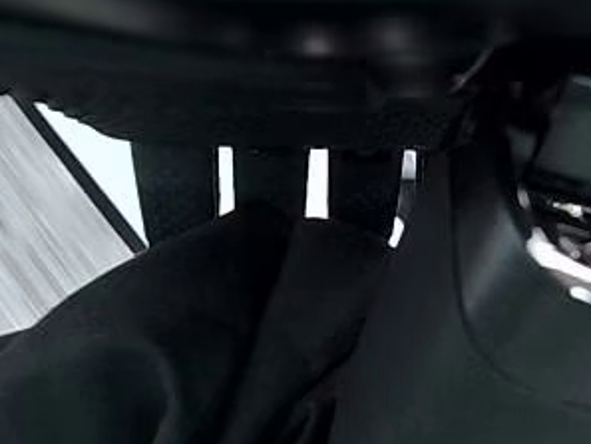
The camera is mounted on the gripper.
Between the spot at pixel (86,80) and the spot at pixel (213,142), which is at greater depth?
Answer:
spot at pixel (213,142)
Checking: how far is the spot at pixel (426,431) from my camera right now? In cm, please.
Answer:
7.0
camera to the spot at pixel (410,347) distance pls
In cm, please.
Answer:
7.1
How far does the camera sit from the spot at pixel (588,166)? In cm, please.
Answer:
6.4
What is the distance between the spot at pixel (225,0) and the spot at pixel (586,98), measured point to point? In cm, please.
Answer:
3.7
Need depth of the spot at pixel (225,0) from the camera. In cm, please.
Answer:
5.4
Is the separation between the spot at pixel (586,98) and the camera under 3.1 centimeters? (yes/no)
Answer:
No.
